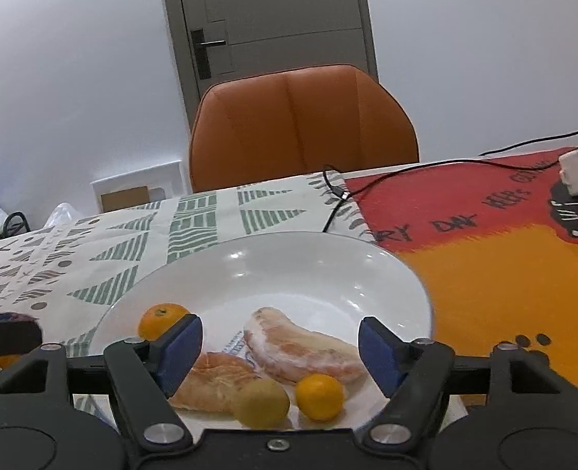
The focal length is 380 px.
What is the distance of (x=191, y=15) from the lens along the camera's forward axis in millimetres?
1457

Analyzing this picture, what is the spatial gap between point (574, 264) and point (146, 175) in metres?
1.72

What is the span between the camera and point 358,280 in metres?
0.26

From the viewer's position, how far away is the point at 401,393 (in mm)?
70

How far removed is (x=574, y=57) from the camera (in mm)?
527

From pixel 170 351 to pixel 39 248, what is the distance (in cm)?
49.7

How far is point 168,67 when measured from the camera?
5.046 ft

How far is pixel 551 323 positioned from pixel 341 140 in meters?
0.66

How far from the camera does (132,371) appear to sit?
76mm

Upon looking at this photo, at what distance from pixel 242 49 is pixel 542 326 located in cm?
163.4

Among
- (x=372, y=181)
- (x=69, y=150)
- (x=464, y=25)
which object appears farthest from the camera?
(x=69, y=150)

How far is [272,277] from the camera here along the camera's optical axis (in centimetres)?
29.3

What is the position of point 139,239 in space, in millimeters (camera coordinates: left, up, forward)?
(179, -5, 441)

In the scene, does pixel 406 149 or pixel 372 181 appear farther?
pixel 406 149

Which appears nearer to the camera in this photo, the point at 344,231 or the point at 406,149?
the point at 344,231

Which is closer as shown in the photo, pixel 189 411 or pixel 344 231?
pixel 189 411

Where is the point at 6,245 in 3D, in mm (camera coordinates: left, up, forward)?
(473, -19, 524)

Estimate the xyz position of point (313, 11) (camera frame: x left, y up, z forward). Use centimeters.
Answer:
(-11.5, 98.9, 151.0)

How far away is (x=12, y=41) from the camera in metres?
1.35

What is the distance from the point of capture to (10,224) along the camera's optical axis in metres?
1.61

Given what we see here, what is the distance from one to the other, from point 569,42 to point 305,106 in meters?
0.59

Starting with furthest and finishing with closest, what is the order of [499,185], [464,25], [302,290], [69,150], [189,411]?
[69,150]
[464,25]
[499,185]
[302,290]
[189,411]

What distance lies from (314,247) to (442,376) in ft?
0.72
